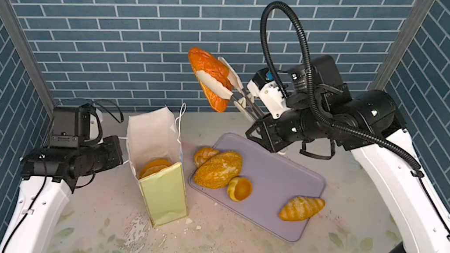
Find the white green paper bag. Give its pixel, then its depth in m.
(154, 135), 0.932 m
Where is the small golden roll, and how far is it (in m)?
(201, 156), 1.043 m
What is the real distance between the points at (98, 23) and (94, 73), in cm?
19.6
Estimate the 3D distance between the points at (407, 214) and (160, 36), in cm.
84.9
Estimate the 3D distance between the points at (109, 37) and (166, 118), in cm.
35.6
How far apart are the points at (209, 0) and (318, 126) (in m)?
0.602
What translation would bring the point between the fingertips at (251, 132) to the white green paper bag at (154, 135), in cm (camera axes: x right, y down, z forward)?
-23.9, 0.0, 24.7
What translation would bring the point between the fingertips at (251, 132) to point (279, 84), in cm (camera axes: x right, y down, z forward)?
3.1, -8.3, -10.9
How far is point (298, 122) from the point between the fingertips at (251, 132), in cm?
14.5
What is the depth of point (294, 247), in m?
0.908
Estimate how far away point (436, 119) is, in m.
0.898
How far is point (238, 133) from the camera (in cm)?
119.0
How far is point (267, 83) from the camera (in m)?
0.582
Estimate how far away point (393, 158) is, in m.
0.427
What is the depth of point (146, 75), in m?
1.152
